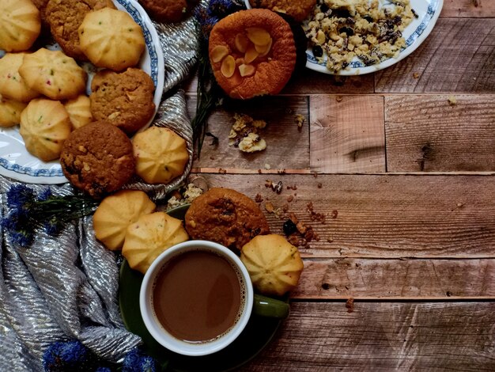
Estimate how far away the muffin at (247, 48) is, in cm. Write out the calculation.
Endpoints: (250, 9), (250, 98)
Actual size ≈ 7.2 cm
Size in the image = 98 − 9 = 89 px
Focal length ≈ 470 px
Depth = focal length × actual size ÷ size in the image = 470 × 7.2 ÷ 89 = 38.0 cm
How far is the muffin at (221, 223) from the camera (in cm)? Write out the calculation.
Endpoints: (184, 221), (267, 221)
Actual size ≈ 6.4 cm
Size in the image = 267 − 184 = 83 px
Depth = focal length × actual size ÷ size in the image = 470 × 6.4 ÷ 83 = 36.2 cm
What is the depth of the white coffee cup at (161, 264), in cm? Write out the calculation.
Endpoints: (196, 240), (196, 356)
Actual size ≈ 8.2 cm
Size in the image = 356 − 240 = 116 px
Depth = focal length × actual size ÷ size in the image = 470 × 8.2 ÷ 116 = 33.2 cm
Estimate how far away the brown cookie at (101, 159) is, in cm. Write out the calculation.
Endpoints: (97, 121), (97, 197)
Actual size ≈ 5.9 cm
Size in the image = 197 − 121 = 76 px
Depth = focal length × actual size ÷ size in the image = 470 × 5.9 ÷ 76 = 36.5 cm
